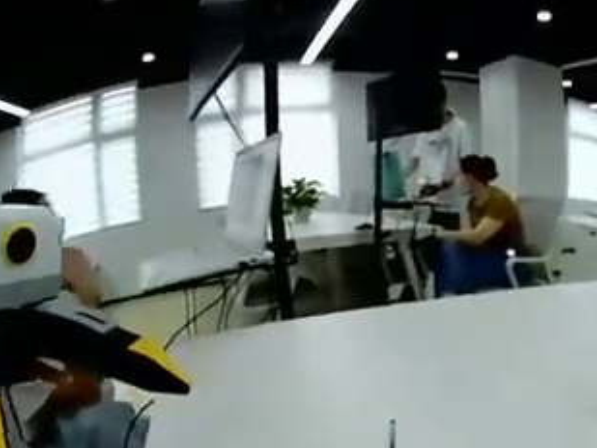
[request] The spot at (x=501, y=242) is how far from the camera (cm)?
[reply] 188 centimetres.
[request] Relative to the camera, is the spot at (x=286, y=311) farther off than the spot at (x=366, y=277)? Return a boolean.
[reply] False
[request] The spot at (x=199, y=429): more than 60 centimetres from the lens or not? Return a boolean.
[reply] False
[request] I want to know how far the spot at (x=449, y=53) is from the camera. Report lengths in cm.
[reply] 398 centimetres.
[request] From the camera, how far is the spot at (x=368, y=167) (cm)?
[reply] 433 centimetres.
[request] Where along the depth axis is the spot at (x=354, y=155), counting from the camera (cm)?
[reply] 431 centimetres.
